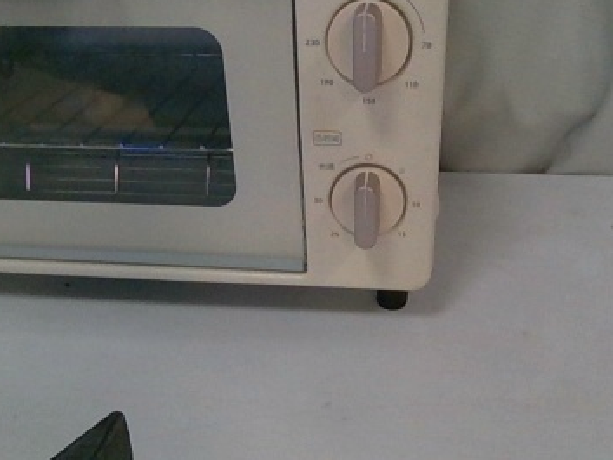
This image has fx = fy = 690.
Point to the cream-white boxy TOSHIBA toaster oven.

(132, 223)

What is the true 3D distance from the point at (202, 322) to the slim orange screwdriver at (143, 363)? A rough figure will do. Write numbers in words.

Can't see any slim orange screwdriver.

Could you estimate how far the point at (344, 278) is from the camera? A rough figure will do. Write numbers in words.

Thirty-five centimetres.

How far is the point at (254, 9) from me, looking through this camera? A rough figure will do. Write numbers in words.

Thirty centimetres.

